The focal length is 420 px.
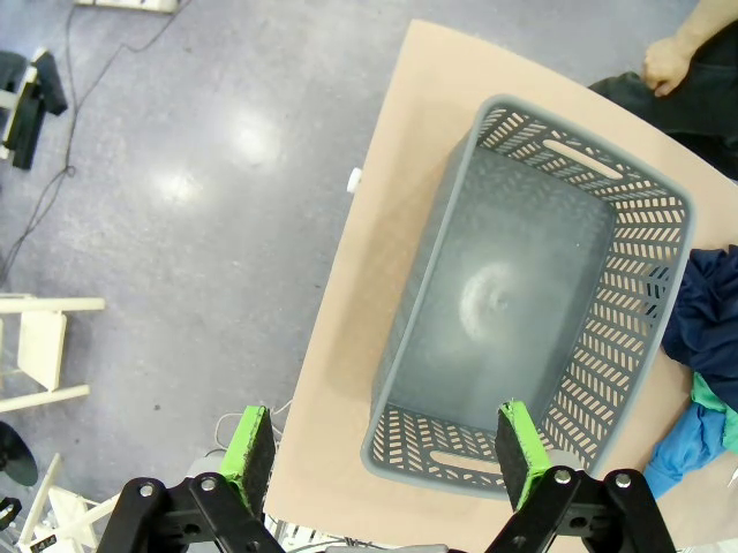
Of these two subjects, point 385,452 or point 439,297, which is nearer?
point 385,452

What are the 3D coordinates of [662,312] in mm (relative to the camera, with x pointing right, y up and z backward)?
(254, -29, -299)

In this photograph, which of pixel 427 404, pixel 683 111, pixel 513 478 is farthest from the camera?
pixel 683 111

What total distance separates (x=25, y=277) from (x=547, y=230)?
178.2cm

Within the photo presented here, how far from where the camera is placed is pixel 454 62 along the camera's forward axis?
1.256ft

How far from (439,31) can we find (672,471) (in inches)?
24.46

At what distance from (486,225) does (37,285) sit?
166.4 cm

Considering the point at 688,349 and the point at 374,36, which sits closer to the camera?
the point at 688,349

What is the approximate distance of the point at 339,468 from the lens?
439 millimetres

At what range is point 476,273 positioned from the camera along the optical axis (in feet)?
1.343

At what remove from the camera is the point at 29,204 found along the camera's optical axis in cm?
124.8

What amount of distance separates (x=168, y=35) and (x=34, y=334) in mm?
1144

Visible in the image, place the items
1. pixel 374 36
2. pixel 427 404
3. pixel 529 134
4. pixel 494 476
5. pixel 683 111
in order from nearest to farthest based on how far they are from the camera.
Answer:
1. pixel 529 134
2. pixel 494 476
3. pixel 427 404
4. pixel 683 111
5. pixel 374 36

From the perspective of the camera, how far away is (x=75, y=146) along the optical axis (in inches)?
48.28

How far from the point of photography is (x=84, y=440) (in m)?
1.344

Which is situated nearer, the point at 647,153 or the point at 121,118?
the point at 647,153

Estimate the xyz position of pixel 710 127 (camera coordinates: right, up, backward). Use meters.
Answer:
(0.598, 0.265, -0.517)

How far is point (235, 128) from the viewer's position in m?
1.225

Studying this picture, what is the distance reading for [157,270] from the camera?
1.271m

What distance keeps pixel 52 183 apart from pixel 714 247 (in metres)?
1.875

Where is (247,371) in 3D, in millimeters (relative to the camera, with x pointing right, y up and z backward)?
(-394, -301, -1310)

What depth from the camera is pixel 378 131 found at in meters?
0.391

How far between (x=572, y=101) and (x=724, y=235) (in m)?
0.293
